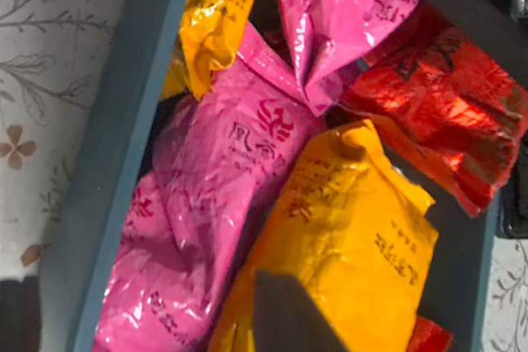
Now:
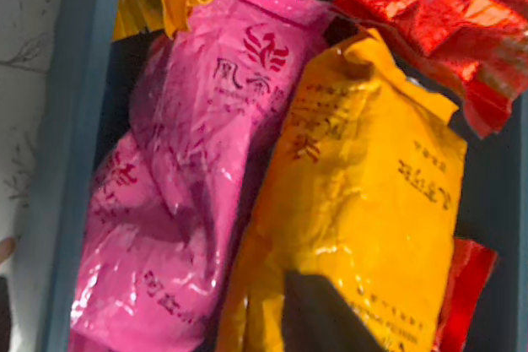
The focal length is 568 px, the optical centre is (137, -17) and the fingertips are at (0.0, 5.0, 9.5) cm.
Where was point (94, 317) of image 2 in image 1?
[104, 323]
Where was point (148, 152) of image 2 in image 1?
[166, 192]
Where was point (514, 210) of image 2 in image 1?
[472, 297]
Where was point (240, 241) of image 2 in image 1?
[234, 280]
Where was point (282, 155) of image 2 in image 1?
[279, 213]
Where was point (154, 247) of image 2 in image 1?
[162, 273]
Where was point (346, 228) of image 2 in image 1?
[325, 281]
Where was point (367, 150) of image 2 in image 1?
[351, 220]
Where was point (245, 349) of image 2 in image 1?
out of view
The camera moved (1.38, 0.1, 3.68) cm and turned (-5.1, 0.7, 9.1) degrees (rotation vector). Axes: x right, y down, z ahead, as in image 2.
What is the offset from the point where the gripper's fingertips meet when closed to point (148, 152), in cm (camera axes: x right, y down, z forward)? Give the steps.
In image 1: (166, 192)
Lens distortion: small
Corrected for the turn = (166, 192) rotated by (5.1, -0.7, -9.1) degrees = (186, 130)
Parallax in x = 186 - 148 = 38 px
Pixels from centre = 186 - 137 = 49 px
Depth = (focal length · move right - pixels from centre · move ahead) / parallax = (568 · 1.38 - 49 · 3.68) / 38 = (783.84 - 180.32) / 38 = 603.52 / 38 = 15.9 cm
Right of the camera ≈ 0.3 cm
Down from the camera ≈ 4.4 cm
From the fingertips = (right, down, depth) - fingertips = (0.3, 4.4, 15.9) - (0.0, 5.0, 9.5) = (0.3, -0.6, 6.4) cm
Would the fingertips close on that exact spot? no
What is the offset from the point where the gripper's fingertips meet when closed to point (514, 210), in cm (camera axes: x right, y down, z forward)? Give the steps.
In image 1: (472, 297)
Lens distortion: small, but non-square pixels can throw off triangulation
Depth by eye ≈ 18.9 cm
Right of the camera ≈ 12.6 cm
Down from the camera ≈ 7.1 cm
From the fingertips = (right, down, depth) - fingertips = (12.6, 7.1, 18.9) - (0.0, 5.0, 9.5) = (12.6, 2.1, 9.4) cm
Would the fingertips close on that exact spot? no
